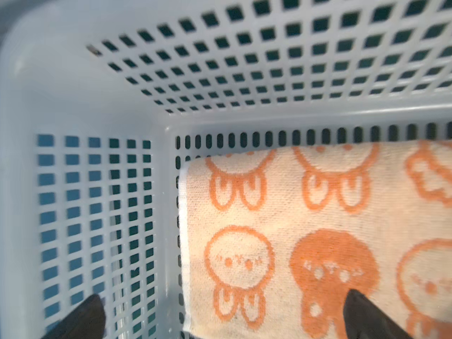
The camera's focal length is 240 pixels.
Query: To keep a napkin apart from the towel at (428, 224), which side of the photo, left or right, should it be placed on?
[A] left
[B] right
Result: [A]
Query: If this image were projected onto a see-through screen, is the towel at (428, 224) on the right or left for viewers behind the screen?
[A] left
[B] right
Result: [A]
